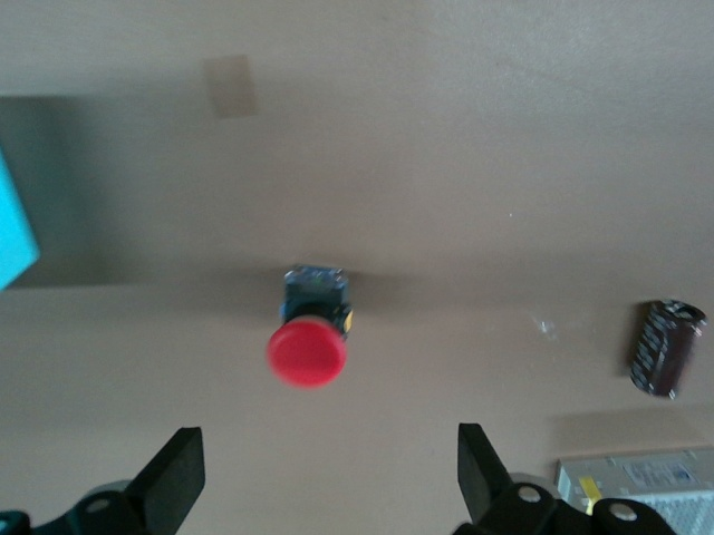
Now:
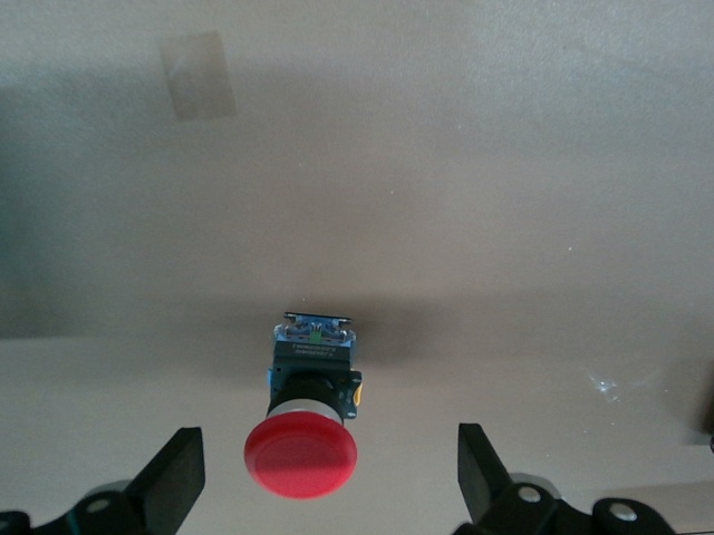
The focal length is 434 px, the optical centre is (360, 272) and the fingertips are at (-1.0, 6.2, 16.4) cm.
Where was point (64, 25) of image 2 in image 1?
[133, 50]
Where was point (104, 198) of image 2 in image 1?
[158, 176]
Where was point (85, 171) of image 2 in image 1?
[145, 155]
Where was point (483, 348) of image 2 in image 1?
[447, 294]
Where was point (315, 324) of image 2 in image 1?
[316, 273]
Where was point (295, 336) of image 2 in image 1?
[300, 280]
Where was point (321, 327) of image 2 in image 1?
[321, 275]
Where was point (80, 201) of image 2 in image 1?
[141, 178]
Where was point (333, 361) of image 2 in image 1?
[329, 297]
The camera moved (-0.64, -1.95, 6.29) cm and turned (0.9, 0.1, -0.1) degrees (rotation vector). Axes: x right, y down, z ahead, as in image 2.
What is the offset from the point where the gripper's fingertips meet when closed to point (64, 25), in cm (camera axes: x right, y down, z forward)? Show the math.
In image 1: (133, 50)
Lens distortion: small
Corrected for the turn = (133, 50) rotated by (-0.9, -0.1, 0.1) degrees = (134, 58)
Shift in x = 134 - 64 = 70 px
Pixels from centre = 134 - 360 = -226 px
Depth = (focal length * move right - pixels from centre * move ahead) / shift = (434 * (-0.64) - (-226) * 6.29) / 70 = (-277.76 - (-1421.54)) / 70 = 1143.78 / 70 = 16.3 cm
Right of the camera = (x - centre x) * depth / focal length = (64 - 360) * 16.3 / 434 = -11.1 cm
Down from the camera = (y - centre y) * depth / focal length = (25 - 272) * 16.3 / 434 = -9.3 cm
From the fingertips = (right, down, depth) - fingertips = (-11.1, -9.3, 16.3) - (-1.0, 6.2, 16.4) = (-10.1, -15.5, -0.1) cm
Between the fingers? no
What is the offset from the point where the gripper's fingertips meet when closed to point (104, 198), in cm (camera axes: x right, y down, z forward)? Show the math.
In image 1: (158, 176)
Lens distortion: small
Corrected for the turn = (158, 176) rotated by (-0.9, -0.1, 0.1) degrees = (158, 183)
Shift in x = 158 - 104 = 54 px
Pixels from centre = 158 - 360 = -202 px
Depth = (focal length * move right - pixels from centre * move ahead) / shift = (434 * (-0.64) - (-202) * 6.29) / 54 = (-277.76 - (-1270.58)) / 54 = 992.82 / 54 = 18.4 cm
Right of the camera: about -11.0 cm
Down from the camera: about -3.2 cm
From the fingertips = (right, down, depth) - fingertips = (-11.0, -3.2, 18.4) - (-1.0, 6.2, 16.4) = (-10.0, -9.4, 2.0) cm
Between the fingers? no
